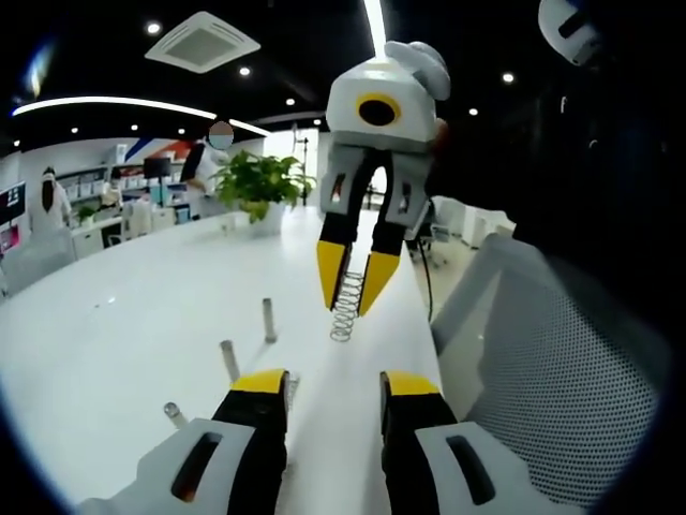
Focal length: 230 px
(1) The surface at (444, 218) — depth (cm)? Round it.
Solution: 374 centimeters
(2) Which is more close to camera, the surface at (532, 260) or the surface at (277, 340)?
Solution: The surface at (532, 260)
(3) What's the camera's distance to the surface at (445, 220) (cm)? Round it.
Solution: 375 centimeters
(4) If you measured straight from the surface at (445, 220) to the surface at (532, 260) with a ruler, what would you get (cm)? Round it.
Solution: 401 centimeters
(5) For my depth test, please say which of the surface at (219, 355) and the surface at (467, 269) is the farther object.
Solution: The surface at (467, 269)
(6) How far off is the surface at (291, 358) from whoever took this picture (cm)? Round it.
Solution: 24 centimeters
(7) Estimate how far the surface at (467, 269) lies from the surface at (291, 358) in the physical scene. In cm, please. Round it.
Solution: 27 centimeters
(8) How much distance lies between the surface at (444, 218) and the surface at (277, 340), point to point (cm)? Round it.
Solution: 408 centimeters
